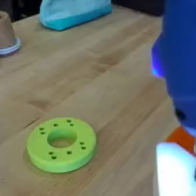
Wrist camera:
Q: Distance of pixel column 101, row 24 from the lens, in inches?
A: 29.1 in
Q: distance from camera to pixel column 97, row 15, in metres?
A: 0.761 m
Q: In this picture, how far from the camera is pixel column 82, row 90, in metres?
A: 0.496 m
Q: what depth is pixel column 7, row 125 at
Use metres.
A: 0.425 m
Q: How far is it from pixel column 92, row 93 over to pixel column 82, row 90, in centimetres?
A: 2.0 cm
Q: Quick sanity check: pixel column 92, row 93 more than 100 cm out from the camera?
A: no
